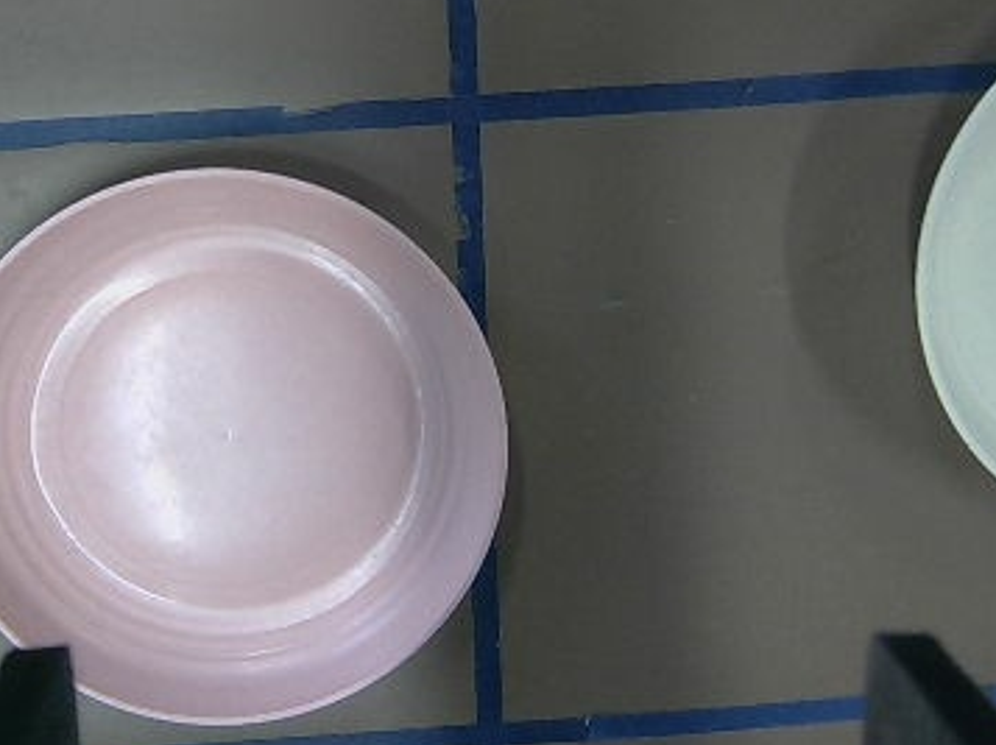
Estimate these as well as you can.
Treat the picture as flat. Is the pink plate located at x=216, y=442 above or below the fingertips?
Above.

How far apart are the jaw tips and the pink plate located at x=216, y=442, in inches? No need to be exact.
About 13 in.

